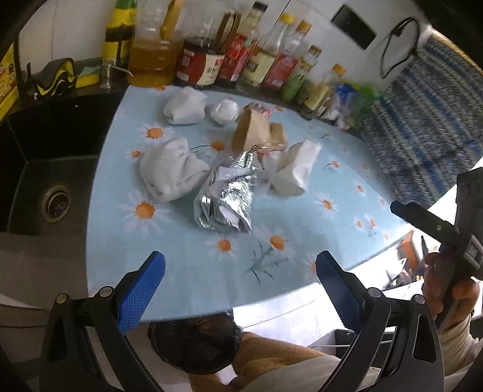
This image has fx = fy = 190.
<question>Before I go further, how long is the crushed white cup in cm? Return JSON.</question>
<answer>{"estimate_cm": 9.0}</answer>
<question>The crumpled silver foil bag at (226, 196) and the crushed white cup: which of them is farther from the lens? Return JSON.</question>
<answer>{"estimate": "crushed white cup"}</answer>
<question>Edge to edge, how wide is the crushed white cup in cm? Return JSON.</question>
<answer>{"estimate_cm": 5.3}</answer>
<question>what is distance of the daisy-print counter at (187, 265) to the camera
[cm] Return JSON.</question>
<answer>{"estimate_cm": 19.0}</answer>
<question>Based on this photo, what's the distance between the crushed white cup at (297, 170) and the brown paper bag at (252, 131) in cm? Return JSON.</question>
<answer>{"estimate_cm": 8.3}</answer>
<question>What's the spatial distance between the daisy-print counter and the crumpled silver foil bag at (226, 196) in cm? Return JSON.</question>
<answer>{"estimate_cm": 8.8}</answer>
